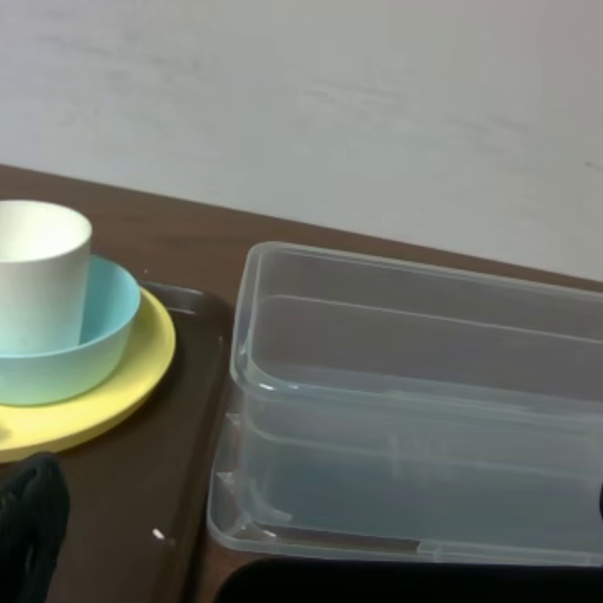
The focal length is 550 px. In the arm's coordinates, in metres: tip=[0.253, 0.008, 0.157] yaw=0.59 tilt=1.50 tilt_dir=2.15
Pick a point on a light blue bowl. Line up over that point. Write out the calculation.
Light blue bowl: pixel (29, 379)
Going straight down, the gripper lands: below the image
Offset right in the image ≈ -0.140 m
Offset up in the image ≈ 0.167 m
Image right, in the arm's axes = (cos(yaw), sin(yaw)) = (cos(0.59), sin(0.59)) = (0.831, 0.556)
Image up, in the arm's axes = (-sin(yaw), cos(yaw)) = (-0.556, 0.831)
Move = offset right · image right + offset up · image up = -0.140 · (0.831, 0.556) + 0.167 · (-0.556, 0.831) = (-0.209, 0.061) m
Goal = tip + move = (0.253, 0.008) + (-0.209, 0.061) = (0.044, 0.069) m
Length of the move = √((-0.209)² + 0.061²) = 0.218 m
Lined up to begin with (within 0.02 m)? 0.218 ≥ 0.02, so no
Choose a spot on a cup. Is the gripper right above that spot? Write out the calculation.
Cup: pixel (14, 242)
Going straight down, the gripper lands: below the image
Offset right in the image ≈ -0.172 m
Offset up in the image ≈ 0.226 m
Image right, in the arm's axes = (cos(yaw), sin(yaw)) = (cos(0.59), sin(0.59)) = (0.831, 0.556)
Image up, in the arm's axes = (-sin(yaw), cos(yaw)) = (-0.556, 0.831)
Move = offset right · image right + offset up · image up = -0.172 · (0.831, 0.556) + 0.226 · (-0.556, 0.831) = (-0.269, 0.092) m
Goal = tip + move = (0.253, 0.008) + (-0.269, 0.092) = (-0.016, 0.100) m
Length of the move = √((-0.269)² + 0.092²) = 0.284 m
Lined up (within 0.02 m)? 0.284 ≥ 0.02, so no
